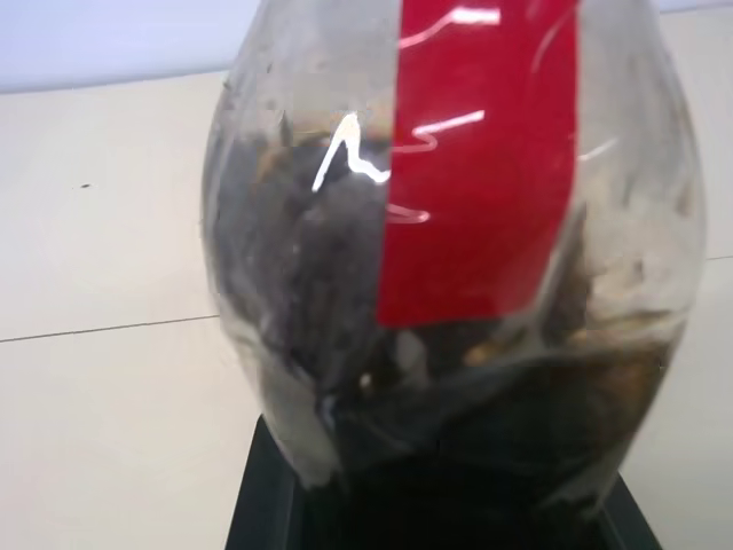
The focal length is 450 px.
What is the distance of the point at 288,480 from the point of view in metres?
0.07

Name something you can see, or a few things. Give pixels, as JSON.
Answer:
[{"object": "dark brown drink", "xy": [344, 343]}]

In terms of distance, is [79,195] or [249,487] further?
[79,195]

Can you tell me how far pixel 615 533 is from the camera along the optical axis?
6.4 centimetres

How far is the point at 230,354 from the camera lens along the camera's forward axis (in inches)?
6.93

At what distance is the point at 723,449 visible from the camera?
0.13 meters

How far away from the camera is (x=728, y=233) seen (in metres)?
0.20

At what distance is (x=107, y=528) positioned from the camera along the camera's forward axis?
0.13m

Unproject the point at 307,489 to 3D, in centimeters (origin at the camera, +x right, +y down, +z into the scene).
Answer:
(-0.8, 3.1, 6.5)

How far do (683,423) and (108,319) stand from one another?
0.22 metres

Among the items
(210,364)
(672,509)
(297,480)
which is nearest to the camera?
(297,480)

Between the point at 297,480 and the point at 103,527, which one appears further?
the point at 103,527

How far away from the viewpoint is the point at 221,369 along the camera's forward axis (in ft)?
0.56

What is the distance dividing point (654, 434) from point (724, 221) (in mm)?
128

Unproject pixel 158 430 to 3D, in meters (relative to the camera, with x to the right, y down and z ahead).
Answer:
(-0.071, 0.052, 0.153)

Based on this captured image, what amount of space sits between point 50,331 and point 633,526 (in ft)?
0.73

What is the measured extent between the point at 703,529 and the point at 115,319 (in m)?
0.22

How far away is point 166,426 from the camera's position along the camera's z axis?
0.505 ft
